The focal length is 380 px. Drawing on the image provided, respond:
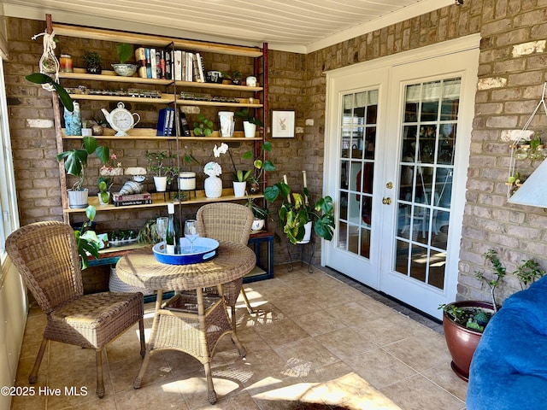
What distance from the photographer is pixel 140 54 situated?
346 centimetres

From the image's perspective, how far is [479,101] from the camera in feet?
8.73

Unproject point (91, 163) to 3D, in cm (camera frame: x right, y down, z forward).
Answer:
(-171, -39, 357)

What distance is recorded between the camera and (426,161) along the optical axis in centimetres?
323

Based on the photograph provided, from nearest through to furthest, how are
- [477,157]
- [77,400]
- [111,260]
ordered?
[77,400]
[477,157]
[111,260]

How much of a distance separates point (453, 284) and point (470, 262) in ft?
0.95

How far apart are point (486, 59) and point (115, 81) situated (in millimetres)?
3113

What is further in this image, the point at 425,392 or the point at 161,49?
the point at 161,49

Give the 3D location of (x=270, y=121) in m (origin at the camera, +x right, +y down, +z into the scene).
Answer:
(-0.03, -0.96, 4.36)

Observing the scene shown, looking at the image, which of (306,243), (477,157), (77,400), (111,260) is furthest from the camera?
(306,243)

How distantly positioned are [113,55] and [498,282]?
3724 millimetres

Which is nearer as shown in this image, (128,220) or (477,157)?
(477,157)

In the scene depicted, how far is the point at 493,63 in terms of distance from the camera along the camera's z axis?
2.55m

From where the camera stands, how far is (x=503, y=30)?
8.13ft

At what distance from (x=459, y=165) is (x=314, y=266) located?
2209 millimetres

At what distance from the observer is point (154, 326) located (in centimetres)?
241

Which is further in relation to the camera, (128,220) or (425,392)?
(128,220)

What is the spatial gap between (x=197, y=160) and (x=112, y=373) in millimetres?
2214

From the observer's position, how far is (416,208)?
3.35 metres

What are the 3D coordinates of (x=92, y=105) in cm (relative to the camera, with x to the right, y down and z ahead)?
(-168, -92, 351)

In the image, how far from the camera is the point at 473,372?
150 cm

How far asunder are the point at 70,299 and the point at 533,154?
3051 millimetres

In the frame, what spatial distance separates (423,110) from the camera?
322 cm
